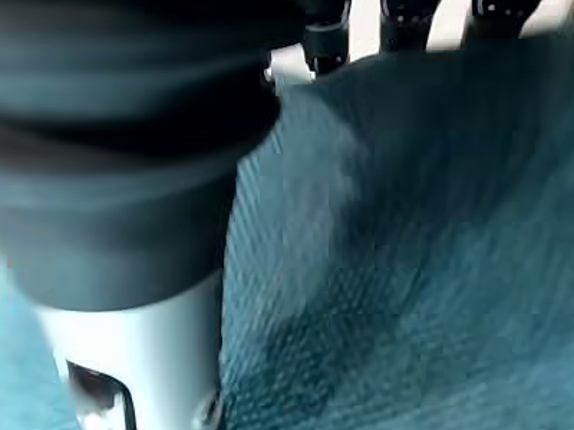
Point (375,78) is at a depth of 13 cm.
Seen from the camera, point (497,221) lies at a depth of 11 cm.
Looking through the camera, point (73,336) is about 6 cm away.
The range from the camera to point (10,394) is 17 cm.
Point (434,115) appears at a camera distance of 12 cm.
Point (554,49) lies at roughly 12 cm from the camera.
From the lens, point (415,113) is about 13 cm away.
